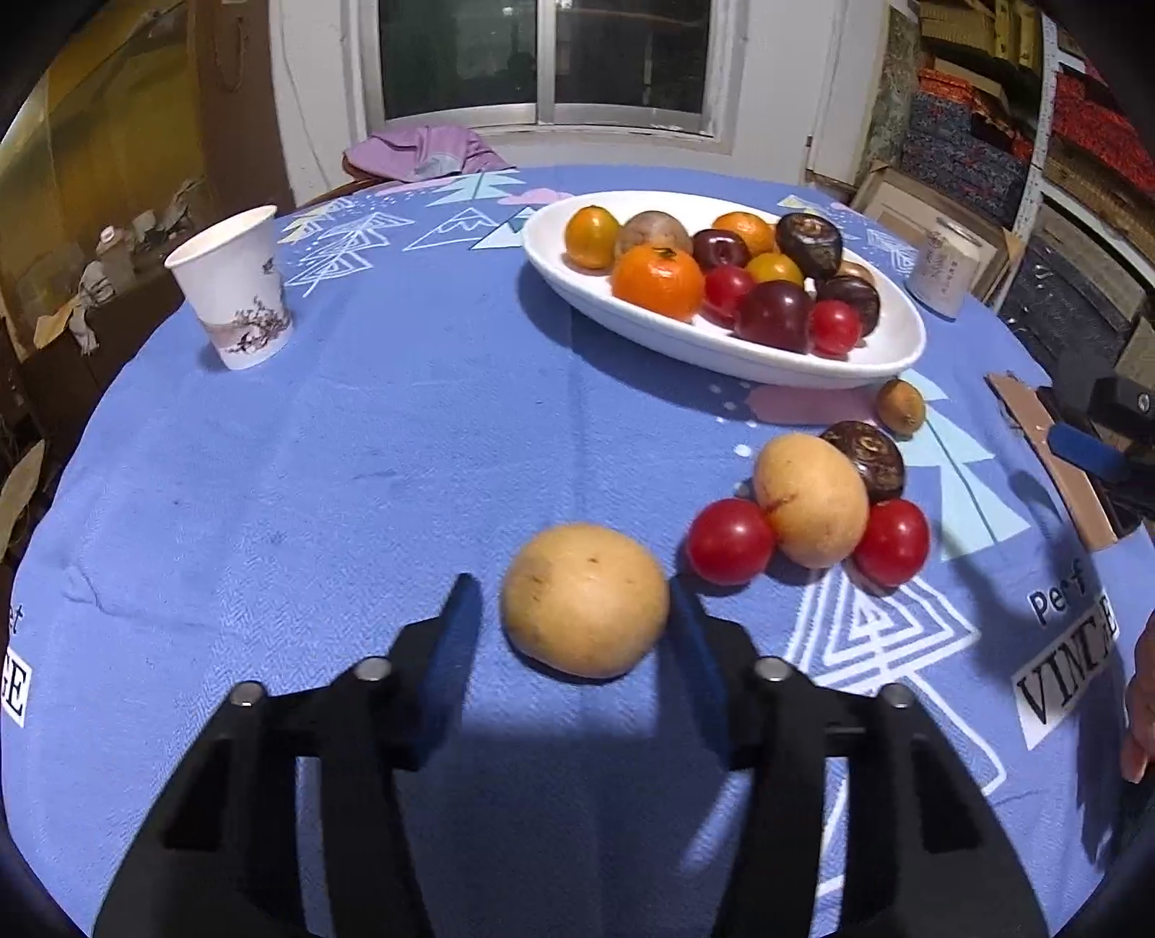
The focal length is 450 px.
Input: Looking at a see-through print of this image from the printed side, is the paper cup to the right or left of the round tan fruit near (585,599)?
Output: left
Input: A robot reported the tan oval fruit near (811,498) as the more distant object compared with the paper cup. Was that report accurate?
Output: no
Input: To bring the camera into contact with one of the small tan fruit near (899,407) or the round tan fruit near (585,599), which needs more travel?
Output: the small tan fruit
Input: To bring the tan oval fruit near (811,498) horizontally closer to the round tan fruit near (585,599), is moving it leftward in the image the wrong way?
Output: no
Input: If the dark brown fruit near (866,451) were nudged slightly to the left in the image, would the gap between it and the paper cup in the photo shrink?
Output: yes
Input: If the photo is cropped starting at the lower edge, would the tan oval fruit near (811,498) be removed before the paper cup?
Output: yes
